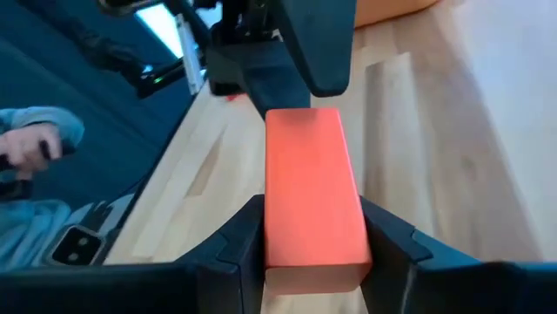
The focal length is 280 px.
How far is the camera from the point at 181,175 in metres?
0.381

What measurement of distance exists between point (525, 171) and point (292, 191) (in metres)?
0.156

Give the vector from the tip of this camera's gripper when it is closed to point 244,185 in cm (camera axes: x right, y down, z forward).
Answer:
(-5.1, 1.0, 18.6)

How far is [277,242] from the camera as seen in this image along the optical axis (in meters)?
0.078

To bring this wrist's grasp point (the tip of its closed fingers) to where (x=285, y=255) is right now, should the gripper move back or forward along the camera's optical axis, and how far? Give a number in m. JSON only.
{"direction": "back", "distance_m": 0.033}

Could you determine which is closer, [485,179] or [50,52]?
[485,179]

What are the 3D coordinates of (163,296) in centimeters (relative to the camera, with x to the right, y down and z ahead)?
(-1.6, 1.8, 3.6)

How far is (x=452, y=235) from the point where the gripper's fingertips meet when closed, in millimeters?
104

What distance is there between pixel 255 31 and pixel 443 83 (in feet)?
0.561

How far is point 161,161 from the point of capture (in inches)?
17.57

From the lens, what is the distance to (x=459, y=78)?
23.3 centimetres

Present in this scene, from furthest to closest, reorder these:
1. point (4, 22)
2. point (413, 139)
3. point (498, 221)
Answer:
point (4, 22)
point (413, 139)
point (498, 221)

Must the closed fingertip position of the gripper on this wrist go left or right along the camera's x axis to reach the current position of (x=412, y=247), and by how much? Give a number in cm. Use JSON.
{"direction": "right", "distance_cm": 1.9}

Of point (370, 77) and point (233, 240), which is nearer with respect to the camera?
point (233, 240)

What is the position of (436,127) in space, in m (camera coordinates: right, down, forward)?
(0.116, -0.023, 0.214)

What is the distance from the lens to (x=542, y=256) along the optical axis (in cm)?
13.5

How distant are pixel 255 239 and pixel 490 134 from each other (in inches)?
7.41

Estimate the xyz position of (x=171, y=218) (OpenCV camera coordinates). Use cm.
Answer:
(-13.2, 7.0, 32.9)

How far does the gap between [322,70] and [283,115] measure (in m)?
0.022

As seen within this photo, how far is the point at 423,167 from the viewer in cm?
19.9

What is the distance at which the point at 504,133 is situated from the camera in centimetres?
18.3

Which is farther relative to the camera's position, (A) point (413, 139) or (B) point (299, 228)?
(A) point (413, 139)

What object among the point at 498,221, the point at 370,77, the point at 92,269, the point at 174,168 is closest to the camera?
the point at 92,269

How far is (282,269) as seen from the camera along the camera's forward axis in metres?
0.076

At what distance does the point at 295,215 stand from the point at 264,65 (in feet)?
0.338

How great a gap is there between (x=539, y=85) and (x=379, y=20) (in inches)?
7.36

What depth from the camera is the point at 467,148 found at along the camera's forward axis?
190mm
